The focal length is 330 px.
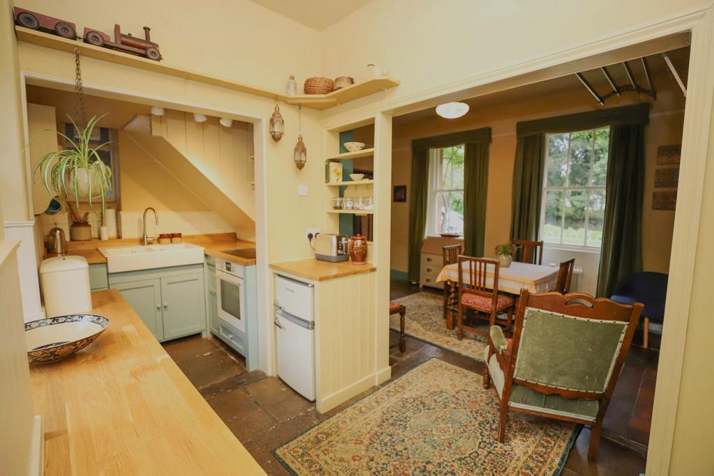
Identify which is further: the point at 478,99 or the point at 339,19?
the point at 478,99

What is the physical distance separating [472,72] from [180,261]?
292cm

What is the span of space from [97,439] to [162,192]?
3.46 m

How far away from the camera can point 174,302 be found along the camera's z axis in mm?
3205

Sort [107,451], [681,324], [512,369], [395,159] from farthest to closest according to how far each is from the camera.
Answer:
[395,159]
[512,369]
[681,324]
[107,451]

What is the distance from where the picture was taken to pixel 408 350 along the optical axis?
315cm

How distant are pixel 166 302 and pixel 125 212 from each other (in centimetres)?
121

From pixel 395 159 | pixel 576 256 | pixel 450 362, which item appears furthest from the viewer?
pixel 395 159

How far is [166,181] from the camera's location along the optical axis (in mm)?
3822

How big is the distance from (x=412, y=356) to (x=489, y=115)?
358 centimetres

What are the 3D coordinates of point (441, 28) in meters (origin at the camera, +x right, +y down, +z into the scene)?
(0.50, -1.25, 1.99)

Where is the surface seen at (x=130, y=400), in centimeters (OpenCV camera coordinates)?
(-71, 51, 106)

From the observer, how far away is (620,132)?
144 inches

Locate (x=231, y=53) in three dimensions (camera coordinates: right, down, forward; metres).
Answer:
(-0.87, -1.27, 2.30)

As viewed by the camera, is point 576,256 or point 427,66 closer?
point 427,66

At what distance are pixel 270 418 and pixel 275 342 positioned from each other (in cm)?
61

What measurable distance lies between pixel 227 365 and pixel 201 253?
1.13 metres

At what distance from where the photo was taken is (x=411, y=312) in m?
4.29

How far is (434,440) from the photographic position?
6.44 ft

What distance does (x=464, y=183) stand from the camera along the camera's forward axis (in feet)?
16.9

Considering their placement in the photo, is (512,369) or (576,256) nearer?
(512,369)

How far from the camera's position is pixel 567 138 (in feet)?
14.0

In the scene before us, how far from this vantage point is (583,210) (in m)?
4.20
